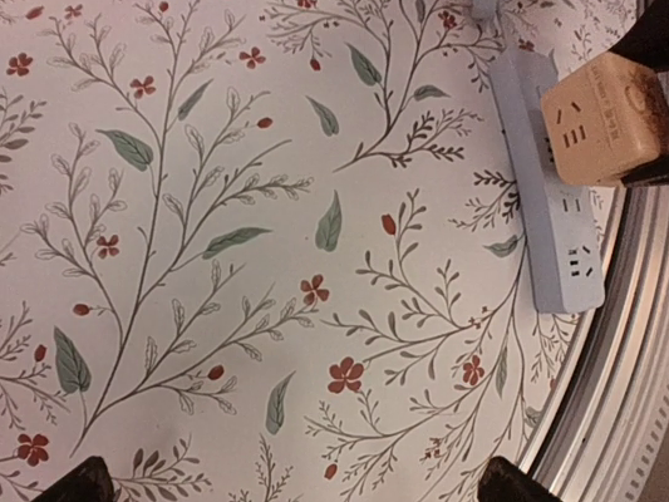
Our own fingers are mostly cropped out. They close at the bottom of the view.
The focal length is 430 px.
[INFO] left or right from the gripper to the white power strip seen at column 556, row 208: Right.
[INFO] fingertip-to-beige cube plug adapter seen at column 606, row 114 lateral offset: Right 149 millimeters.
[INFO] gripper-frame vertical shift to the beige cube plug adapter seen at column 606, row 114: Up 87 millimeters.
[INFO] the white power strip seen at column 556, row 208 distance along gripper axis: 151 millimeters.
[INFO] end effector approach offset of the beige cube plug adapter seen at column 606, row 114: 114 millimeters.
